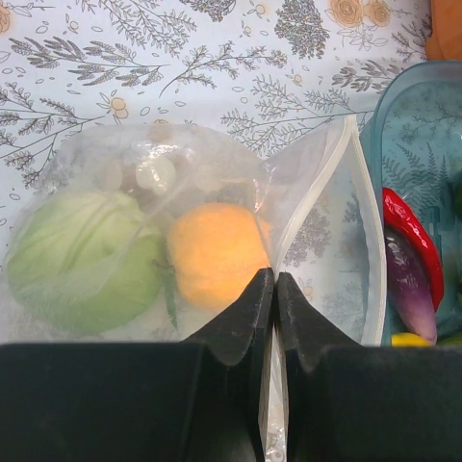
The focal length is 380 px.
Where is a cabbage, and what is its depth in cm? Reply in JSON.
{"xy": [88, 260], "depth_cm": 23.9}
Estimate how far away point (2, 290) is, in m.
0.268
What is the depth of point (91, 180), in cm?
29.3
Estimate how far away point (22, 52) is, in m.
0.284
